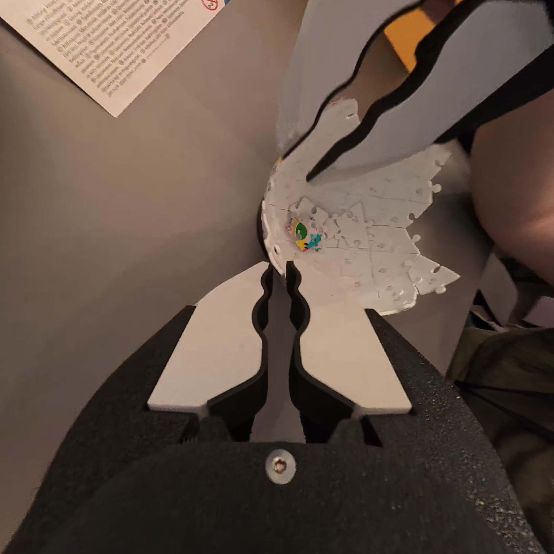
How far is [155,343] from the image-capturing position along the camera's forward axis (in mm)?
81

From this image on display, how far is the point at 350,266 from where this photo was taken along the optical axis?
8.44 inches

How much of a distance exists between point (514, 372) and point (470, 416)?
1.388 ft

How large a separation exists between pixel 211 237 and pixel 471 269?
1.097 ft

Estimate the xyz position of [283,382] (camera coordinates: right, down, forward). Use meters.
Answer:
(0.006, 0.094, 0.233)

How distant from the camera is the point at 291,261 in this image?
4.86 inches

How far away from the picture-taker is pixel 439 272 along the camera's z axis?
17.5 cm

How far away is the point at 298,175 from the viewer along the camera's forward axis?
178mm

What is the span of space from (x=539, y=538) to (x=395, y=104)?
0.43 meters

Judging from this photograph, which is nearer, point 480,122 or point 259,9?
point 480,122

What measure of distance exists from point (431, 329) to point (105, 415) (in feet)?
1.12

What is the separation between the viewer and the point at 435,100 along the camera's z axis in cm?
9.8

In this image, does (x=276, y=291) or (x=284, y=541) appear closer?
(x=284, y=541)

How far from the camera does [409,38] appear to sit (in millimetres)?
244

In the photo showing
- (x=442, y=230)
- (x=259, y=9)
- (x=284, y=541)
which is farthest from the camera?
(x=442, y=230)

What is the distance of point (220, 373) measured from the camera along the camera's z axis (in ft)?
0.23

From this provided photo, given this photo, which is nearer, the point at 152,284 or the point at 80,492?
the point at 80,492

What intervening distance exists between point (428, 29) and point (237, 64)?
173 millimetres

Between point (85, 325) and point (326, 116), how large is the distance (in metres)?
0.19

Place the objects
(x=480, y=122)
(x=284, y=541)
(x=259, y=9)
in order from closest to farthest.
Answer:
(x=284, y=541) → (x=480, y=122) → (x=259, y=9)

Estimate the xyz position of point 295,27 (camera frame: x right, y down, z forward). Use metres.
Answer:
(0.016, -0.204, 0.220)

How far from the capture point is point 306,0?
0.730 ft

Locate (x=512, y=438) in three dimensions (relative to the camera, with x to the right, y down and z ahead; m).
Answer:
(0.296, 0.204, 0.321)
